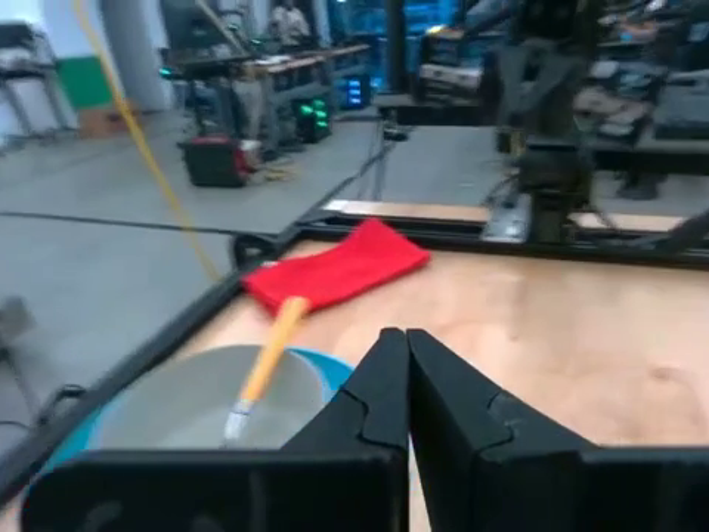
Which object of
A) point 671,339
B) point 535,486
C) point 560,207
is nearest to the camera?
point 535,486

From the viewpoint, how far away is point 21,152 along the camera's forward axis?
5667mm

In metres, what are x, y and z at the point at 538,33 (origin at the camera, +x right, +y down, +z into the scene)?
(0.141, -0.178, 0.363)

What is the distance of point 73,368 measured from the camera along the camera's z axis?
6.623ft

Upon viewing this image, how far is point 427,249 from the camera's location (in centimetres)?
69.8

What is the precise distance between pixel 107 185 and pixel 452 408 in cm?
529.2

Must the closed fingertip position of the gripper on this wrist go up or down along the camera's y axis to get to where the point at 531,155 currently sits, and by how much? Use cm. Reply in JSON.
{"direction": "up", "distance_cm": 15.8}

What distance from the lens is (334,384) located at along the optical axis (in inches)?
16.47

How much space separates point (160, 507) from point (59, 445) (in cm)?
43.8

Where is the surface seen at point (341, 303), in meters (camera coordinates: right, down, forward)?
(-0.015, 0.046, 0.582)

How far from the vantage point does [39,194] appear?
454.4 cm

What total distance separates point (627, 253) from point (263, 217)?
10.301 feet

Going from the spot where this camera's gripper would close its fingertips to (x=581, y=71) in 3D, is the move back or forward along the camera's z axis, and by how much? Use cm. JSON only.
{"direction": "forward", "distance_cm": 23.6}

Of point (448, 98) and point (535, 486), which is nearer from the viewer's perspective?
point (535, 486)

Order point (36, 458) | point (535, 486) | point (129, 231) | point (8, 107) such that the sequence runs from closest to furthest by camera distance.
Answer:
point (535, 486)
point (36, 458)
point (129, 231)
point (8, 107)

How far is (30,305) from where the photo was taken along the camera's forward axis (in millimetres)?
2562

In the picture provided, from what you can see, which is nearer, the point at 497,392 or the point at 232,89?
the point at 497,392

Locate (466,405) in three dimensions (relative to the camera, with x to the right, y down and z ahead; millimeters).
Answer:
(16, 20, 69)

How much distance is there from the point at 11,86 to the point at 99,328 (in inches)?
183.55

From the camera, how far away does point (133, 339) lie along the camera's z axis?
7.172 feet

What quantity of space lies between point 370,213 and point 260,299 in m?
0.307

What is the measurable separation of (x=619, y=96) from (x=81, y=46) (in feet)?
21.594

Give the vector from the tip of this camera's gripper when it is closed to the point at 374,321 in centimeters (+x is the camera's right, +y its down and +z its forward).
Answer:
(1.1, 4.3, 43.3)

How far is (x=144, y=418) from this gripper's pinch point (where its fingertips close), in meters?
0.320

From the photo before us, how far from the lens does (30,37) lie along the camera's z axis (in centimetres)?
528.8

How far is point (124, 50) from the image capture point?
18.670 feet

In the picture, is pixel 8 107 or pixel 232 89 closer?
pixel 232 89
